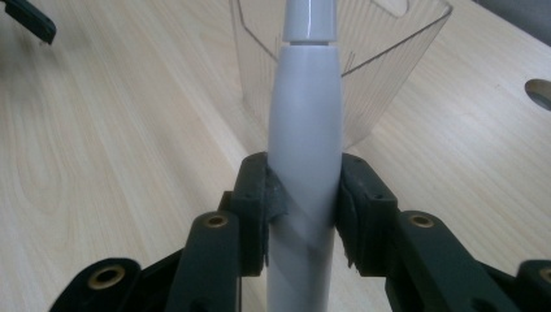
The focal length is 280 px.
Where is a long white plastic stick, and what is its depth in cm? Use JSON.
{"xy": [303, 150], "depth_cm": 8.5}
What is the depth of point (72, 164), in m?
0.223
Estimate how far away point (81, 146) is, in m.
0.231
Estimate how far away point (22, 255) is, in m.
0.186
